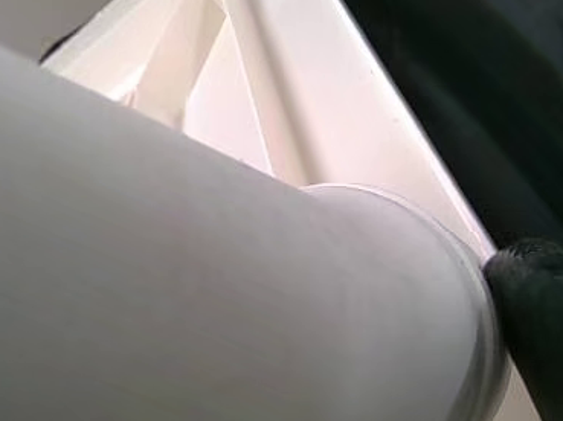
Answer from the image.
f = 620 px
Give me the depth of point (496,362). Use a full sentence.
Measured from the camera, point (496,362) is 8.2 cm away.
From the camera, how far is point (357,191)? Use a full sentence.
The camera is separated from point (357,191) by 8.7 cm.
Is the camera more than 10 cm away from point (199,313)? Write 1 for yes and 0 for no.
0
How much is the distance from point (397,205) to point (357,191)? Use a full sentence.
The Euclidean distance from point (397,205) to point (357,191) measures 0.6 cm.
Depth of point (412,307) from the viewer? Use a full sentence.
From the lens, point (412,307) is about 7.3 cm away.
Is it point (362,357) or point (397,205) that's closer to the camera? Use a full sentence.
Of the two, point (362,357) and point (397,205), the one nearest the camera is point (362,357).
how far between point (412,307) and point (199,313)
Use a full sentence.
Going straight from point (412,307) to point (199,313) covers 2.7 cm.
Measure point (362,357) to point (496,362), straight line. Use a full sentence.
From point (362,357) to point (496,362) it is 2.7 cm.
